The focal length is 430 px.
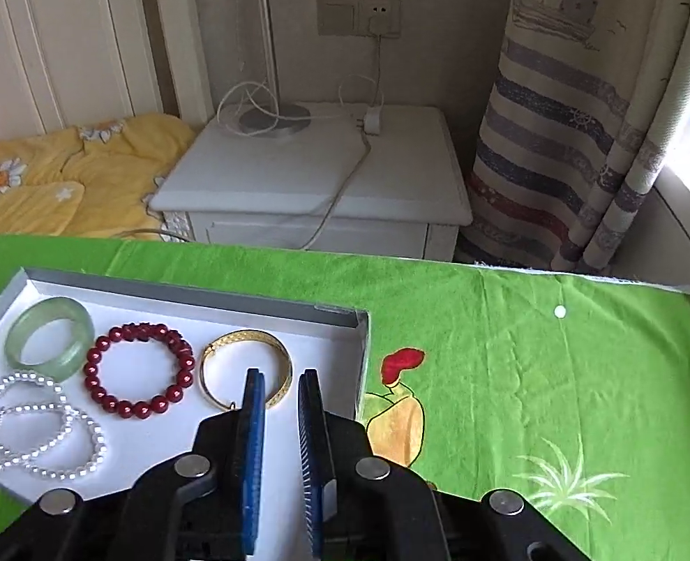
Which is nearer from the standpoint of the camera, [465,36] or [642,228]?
[642,228]

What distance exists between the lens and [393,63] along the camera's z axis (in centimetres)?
85.8

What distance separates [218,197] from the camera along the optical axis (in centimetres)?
67.1

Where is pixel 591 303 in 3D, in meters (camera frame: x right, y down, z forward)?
(0.205, 0.019, 0.313)

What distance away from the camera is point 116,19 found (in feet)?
2.448

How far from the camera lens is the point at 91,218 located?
2.206 feet

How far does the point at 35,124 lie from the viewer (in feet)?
3.065

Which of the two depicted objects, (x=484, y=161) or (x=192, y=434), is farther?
(x=484, y=161)

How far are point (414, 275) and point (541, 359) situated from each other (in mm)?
116

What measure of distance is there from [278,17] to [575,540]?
3.194ft

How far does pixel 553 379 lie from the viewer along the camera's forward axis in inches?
10.58

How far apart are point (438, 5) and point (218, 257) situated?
0.758 metres

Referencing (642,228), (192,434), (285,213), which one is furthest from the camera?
(285,213)

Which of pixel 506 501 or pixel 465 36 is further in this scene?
pixel 465 36

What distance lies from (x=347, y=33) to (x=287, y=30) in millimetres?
129

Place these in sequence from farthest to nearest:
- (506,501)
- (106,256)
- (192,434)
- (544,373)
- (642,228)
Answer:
1. (642,228)
2. (106,256)
3. (544,373)
4. (192,434)
5. (506,501)

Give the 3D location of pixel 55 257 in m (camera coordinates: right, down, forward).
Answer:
(-0.277, -0.023, 0.347)

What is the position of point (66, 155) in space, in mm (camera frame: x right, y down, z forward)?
(-619, -289, 796)

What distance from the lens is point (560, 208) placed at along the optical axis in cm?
64.4

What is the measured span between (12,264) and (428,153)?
0.681 metres

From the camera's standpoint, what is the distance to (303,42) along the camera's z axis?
2.747 ft

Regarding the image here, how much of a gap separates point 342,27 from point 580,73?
1.699 feet

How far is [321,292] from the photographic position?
1.051 ft
